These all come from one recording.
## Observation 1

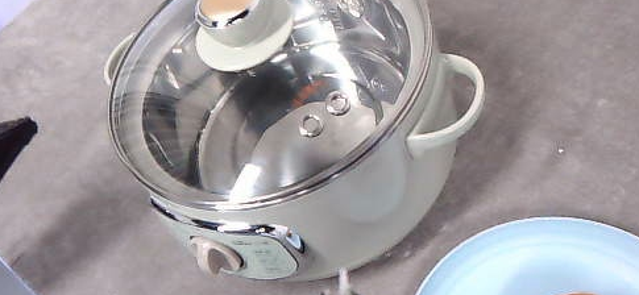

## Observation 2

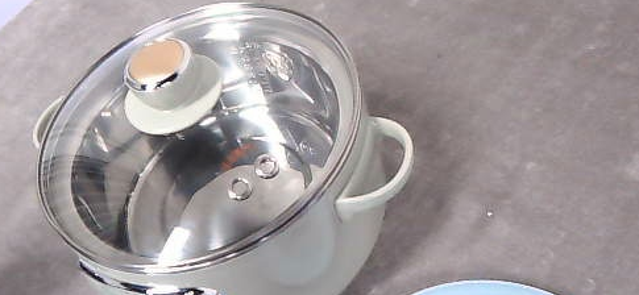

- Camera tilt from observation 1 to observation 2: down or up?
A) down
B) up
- B)
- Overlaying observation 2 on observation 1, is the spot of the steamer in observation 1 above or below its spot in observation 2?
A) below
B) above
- B)
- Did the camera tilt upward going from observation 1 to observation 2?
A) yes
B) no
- A)
